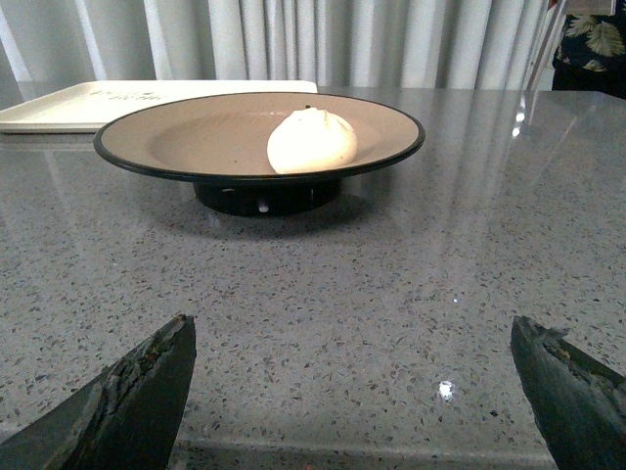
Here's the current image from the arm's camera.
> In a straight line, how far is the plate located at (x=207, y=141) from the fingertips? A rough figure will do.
My estimate: 259 mm.
